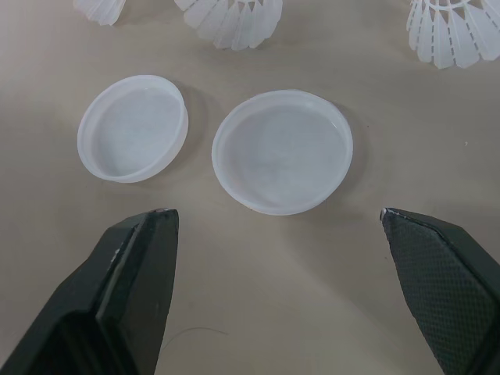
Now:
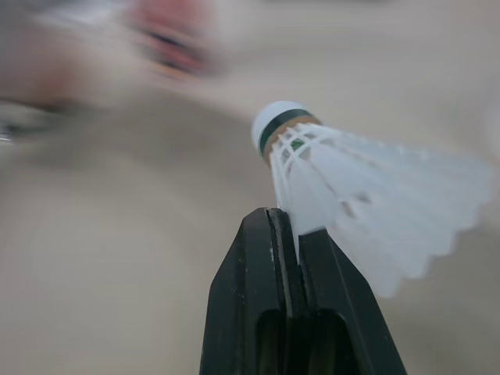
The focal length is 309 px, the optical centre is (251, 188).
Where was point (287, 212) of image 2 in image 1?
moved
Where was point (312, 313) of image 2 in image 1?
on the gripper
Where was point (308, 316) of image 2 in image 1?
on the gripper
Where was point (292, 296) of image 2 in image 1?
on the gripper
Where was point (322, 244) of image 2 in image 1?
on the gripper
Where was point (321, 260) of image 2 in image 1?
on the gripper
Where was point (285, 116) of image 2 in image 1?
out of view
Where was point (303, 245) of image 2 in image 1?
on the gripper
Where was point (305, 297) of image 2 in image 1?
on the gripper
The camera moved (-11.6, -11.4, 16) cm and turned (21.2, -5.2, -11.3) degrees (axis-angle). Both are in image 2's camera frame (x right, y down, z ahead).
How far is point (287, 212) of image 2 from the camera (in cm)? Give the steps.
Match in image 1: it moved, so can't triangulate
Depth by eye ≈ 8.1 cm
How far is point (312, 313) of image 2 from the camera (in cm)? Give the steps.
Match in image 1: it moves with the camera, so can't triangulate
Depth by eye ≈ 5.8 cm
